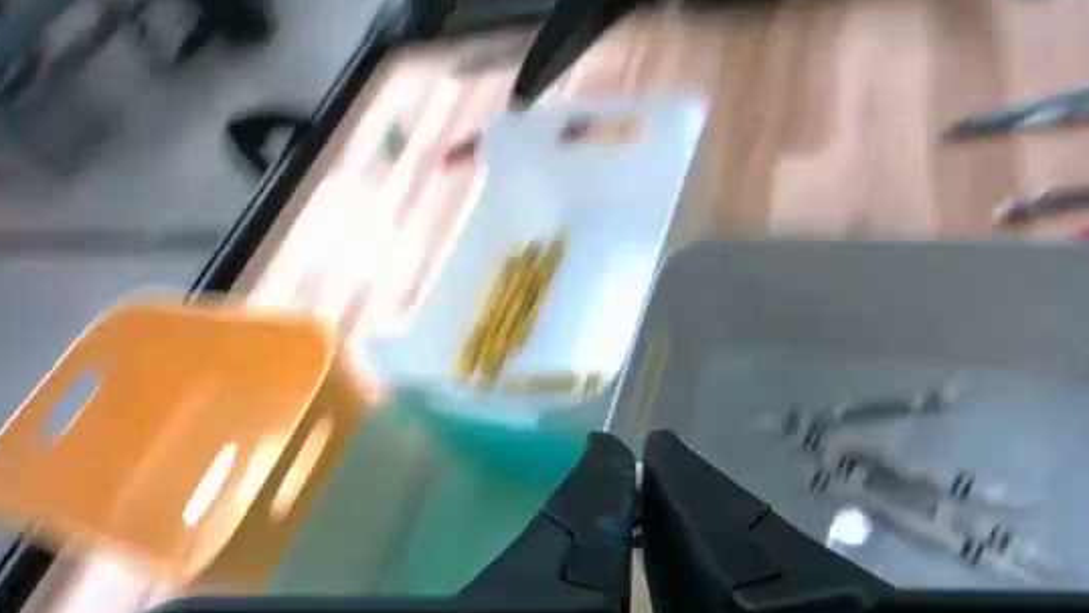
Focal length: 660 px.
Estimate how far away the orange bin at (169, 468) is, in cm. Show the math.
Real size ≈ 15.5 cm
Edge pixels: (132, 554), (206, 306)
Size in the image = √((206 − 132)² + (554 − 306)²) = 259 px
Distance from the camera = focal length × real size ÷ size in the image = 660 × 15.5 ÷ 259 = 39.5 cm
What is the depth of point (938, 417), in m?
0.290
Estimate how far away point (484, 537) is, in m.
0.330
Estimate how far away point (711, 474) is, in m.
0.087
